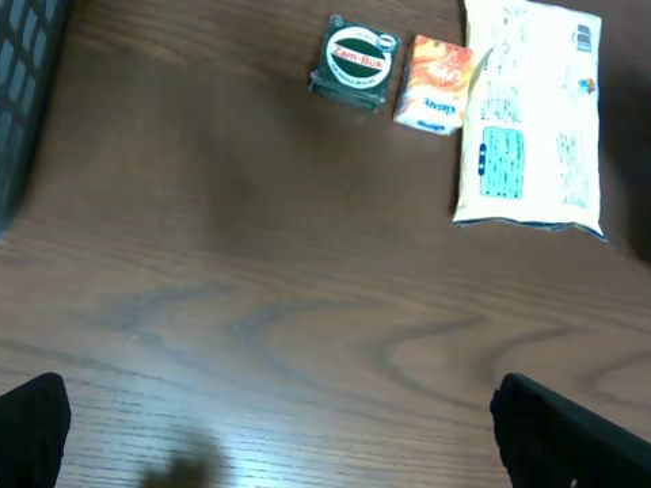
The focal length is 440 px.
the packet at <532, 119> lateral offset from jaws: 21.2 centimetres right
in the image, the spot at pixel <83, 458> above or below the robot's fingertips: Below
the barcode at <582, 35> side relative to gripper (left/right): Right
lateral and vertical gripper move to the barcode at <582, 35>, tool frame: 26.4 centimetres right, 6.9 centimetres up
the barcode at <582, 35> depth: 37.7 centimetres
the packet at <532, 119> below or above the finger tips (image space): Above
